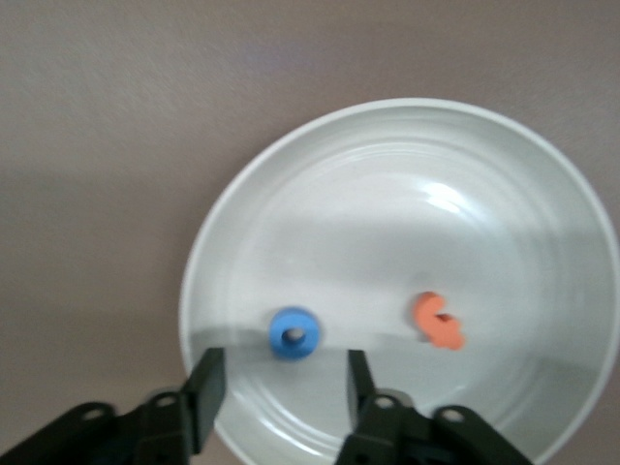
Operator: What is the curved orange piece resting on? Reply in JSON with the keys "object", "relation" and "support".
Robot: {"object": "curved orange piece", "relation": "on", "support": "white plate"}
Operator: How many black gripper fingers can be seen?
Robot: Two
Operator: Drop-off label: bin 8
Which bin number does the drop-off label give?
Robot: The drop-off label gives bin 8.
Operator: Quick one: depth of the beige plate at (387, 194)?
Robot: 17.7 centimeters
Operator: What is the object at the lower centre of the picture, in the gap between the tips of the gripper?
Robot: A blue ring
